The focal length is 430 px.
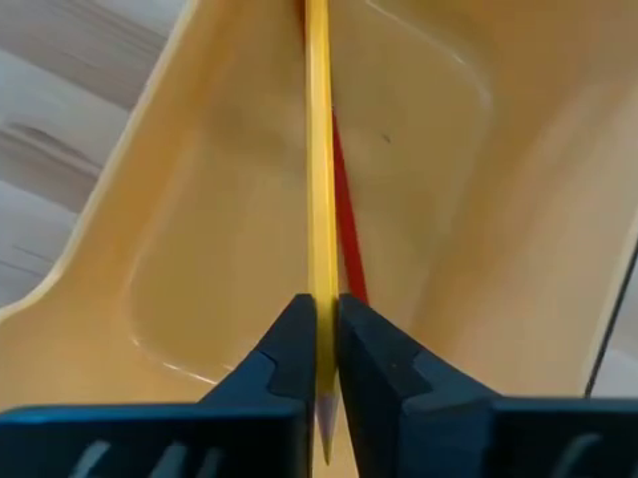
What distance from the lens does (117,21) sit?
0.539ft

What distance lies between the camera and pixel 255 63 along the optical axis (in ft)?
0.59

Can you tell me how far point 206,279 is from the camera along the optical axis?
6.75 inches

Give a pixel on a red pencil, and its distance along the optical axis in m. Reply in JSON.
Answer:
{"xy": [347, 227], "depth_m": 0.187}

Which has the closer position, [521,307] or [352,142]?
[521,307]

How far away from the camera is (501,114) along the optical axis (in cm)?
20.3

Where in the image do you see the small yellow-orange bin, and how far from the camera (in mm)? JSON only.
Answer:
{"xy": [188, 227], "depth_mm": 170}

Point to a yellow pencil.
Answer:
(318, 158)

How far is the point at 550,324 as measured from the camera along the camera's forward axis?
14.3 centimetres

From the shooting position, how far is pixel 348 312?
0.09m

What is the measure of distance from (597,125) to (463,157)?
5.5 cm

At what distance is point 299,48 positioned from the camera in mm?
185

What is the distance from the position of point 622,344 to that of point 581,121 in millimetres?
133

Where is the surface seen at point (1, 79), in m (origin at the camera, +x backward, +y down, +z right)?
(-0.152, -0.060, -0.119)

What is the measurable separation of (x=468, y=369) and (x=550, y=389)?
0.04 m

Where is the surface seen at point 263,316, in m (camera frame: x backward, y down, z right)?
(-0.178, 0.032, -0.023)

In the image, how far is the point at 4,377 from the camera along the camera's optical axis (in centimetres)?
9.1

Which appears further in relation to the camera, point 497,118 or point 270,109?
point 497,118

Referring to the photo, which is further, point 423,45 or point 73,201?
point 423,45

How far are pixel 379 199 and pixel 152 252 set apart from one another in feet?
0.32
